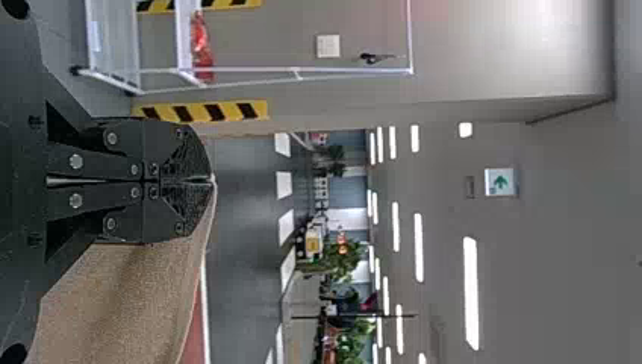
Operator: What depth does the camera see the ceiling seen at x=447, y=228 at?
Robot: 4.56 m.
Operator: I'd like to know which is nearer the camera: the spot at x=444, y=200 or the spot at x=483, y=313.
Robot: The spot at x=483, y=313.
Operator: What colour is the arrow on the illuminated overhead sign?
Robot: The arrow on the sign is green.
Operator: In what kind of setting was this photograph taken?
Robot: The photograph was taken in a large indoor space with a grey floor and strip lighting overhead.
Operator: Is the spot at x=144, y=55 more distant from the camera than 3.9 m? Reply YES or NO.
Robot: NO.
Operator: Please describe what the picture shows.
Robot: The picture shows a sideways view of a spacious interior, with a dark gripper and a tan surface in the foreground, a white metal frame beside a wall with hazard striping, and plants and equipment in the background.
